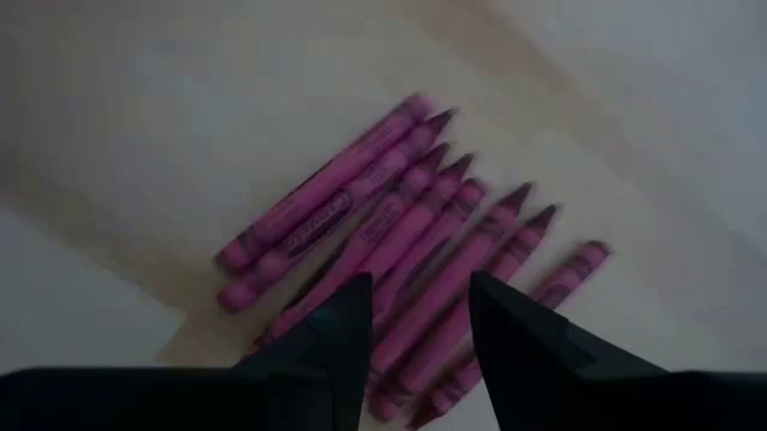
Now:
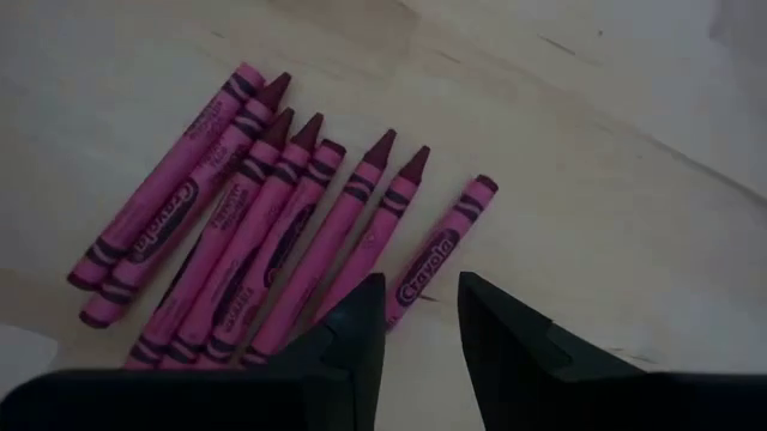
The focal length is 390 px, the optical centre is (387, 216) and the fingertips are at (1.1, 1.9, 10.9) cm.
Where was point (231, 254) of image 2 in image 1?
[369, 267]
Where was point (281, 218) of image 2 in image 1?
[421, 244]
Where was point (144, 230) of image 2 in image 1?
[295, 229]
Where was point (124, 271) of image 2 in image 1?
[267, 263]
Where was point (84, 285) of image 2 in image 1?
[227, 268]
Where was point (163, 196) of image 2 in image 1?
[319, 201]
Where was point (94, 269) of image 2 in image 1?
[241, 255]
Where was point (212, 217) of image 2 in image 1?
[361, 229]
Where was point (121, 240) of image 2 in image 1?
[272, 233]
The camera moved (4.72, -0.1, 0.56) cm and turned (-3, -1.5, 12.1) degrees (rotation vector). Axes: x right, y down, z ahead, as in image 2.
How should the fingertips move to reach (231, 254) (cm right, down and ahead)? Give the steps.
Match in image 1: (369, 267)
Lens distortion: small
Without the rotation = (369, 267) rotated by (3, 1.5, -12.1) degrees = (388, 248)
Shift in x = 388 - 231 = 157 px
Pixels from centre = 388 - 387 = 1 px
Depth = (focal length × move right - pixels from centre × move ahead) / shift = (390 × 4.72 - 1 × 0.56) / 157 = (1840.8 - 0.56) / 157 = 1840.24 / 157 = 11.7 cm
Right of the camera = (x - centre x) × depth / focal length = (231 - 387) × 11.7 / 390 = -4.7 cm
Down from the camera = (y - centre y) × depth / focal length = (254 - 216) × 11.7 / 390 = 1.1 cm
Offset = (right, down, depth) - fingertips = (-4.7, 1.1, 11.7) - (1.1, 1.9, 10.9) = (-5.8, -0.8, 0.8) cm
Between the fingers? no
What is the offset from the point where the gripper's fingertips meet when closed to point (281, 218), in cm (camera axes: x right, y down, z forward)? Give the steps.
Match in image 1: (421, 244)
Lens distortion: small
Without the rotation = (421, 244) rotated by (3, 1.5, -12.1) degrees = (434, 215)
Shift in x = 434 - 281 = 153 px
Pixels from centre = 434 - 387 = 47 px
Depth = (focal length × move right - pixels from centre × move ahead) / shift = (390 × 4.72 - 47 × 0.56) / 153 = (1840.8 - 26.32) / 153 = 1814.48 / 153 = 11.9 cm
Right of the camera = (x - centre x) × depth / focal length = (281 - 387) × 11.9 / 390 = -3.2 cm
Down from the camera = (y - centre y) × depth / focal length = (218 - 216) × 11.9 / 390 = 0.1 cm
Offset = (right, down, depth) - fingertips = (-3.2, 0.1, 11.9) - (1.1, 1.9, 10.9) = (-4.3, -1.8, 1.0) cm
Between the fingers? maybe
